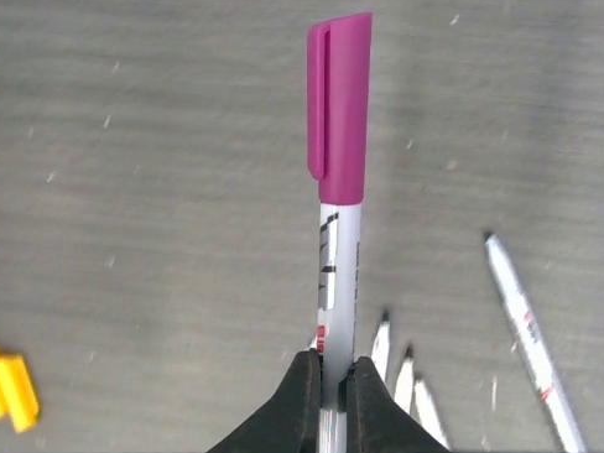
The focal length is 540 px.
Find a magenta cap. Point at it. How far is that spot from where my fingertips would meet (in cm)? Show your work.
Where the fingertips would meet: at (332, 365), depth ≈ 14.9 cm
Magenta cap: at (340, 36), depth ≈ 11.1 cm
Forward = object depth - fingertip depth = 11.1 - 14.9 = -3.8 cm
Right of the fingertips ≈ 0.2 cm
Down from the fingertips ≈ -7.3 cm
Straight-line distance = sqrt(forward^2 + right^2 + down^2) = sqrt((-3.8)^2 + 0.2^2 + (-7.3)^2) = 8.2 cm
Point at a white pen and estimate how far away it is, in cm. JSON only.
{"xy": [534, 352], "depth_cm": 24.7}
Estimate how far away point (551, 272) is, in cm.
24.8
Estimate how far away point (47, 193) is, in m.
0.277
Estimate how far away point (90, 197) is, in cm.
27.4
